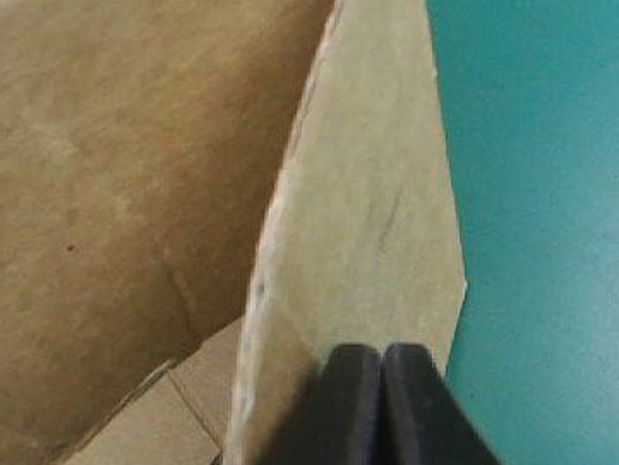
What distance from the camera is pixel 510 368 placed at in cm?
26.6

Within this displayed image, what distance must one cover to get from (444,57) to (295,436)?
23.0cm

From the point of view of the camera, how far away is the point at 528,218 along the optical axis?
0.275m

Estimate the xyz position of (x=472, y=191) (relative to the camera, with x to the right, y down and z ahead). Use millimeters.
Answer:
(55, -14, 285)

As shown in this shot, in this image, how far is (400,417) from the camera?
97 mm

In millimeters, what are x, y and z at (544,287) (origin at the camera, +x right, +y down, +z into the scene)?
(75, 18, 268)

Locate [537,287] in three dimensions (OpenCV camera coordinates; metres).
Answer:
(0.073, 0.018, 0.269)

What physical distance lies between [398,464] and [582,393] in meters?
0.183

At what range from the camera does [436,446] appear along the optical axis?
0.090 m

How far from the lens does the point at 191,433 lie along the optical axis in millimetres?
279

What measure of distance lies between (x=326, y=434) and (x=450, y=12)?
240 millimetres

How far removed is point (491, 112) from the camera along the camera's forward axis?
0.950 feet

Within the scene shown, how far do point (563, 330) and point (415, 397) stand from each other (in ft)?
0.573

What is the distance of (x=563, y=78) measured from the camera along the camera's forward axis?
0.284m

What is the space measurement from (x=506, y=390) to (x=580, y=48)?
119 millimetres

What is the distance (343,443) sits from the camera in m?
0.092

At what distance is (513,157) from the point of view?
0.283 m

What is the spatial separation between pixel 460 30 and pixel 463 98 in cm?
2.7
